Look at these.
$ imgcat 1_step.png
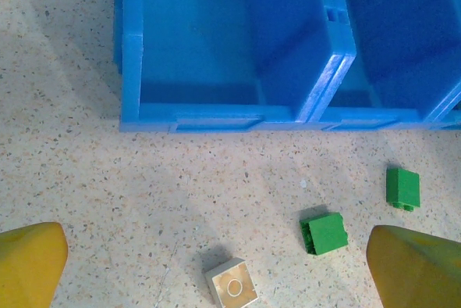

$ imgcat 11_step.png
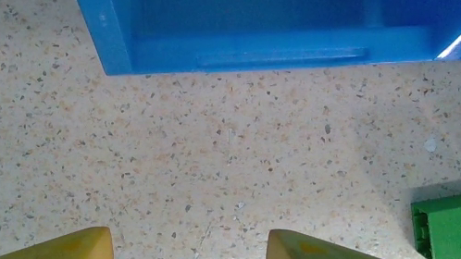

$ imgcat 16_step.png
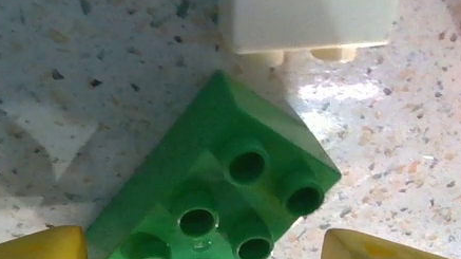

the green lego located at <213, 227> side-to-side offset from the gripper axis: Right 0.2cm
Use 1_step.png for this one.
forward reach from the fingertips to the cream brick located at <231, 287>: 9.0cm
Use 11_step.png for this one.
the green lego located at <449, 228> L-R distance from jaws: Right 14.9cm
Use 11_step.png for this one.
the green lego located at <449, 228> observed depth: 20.4cm
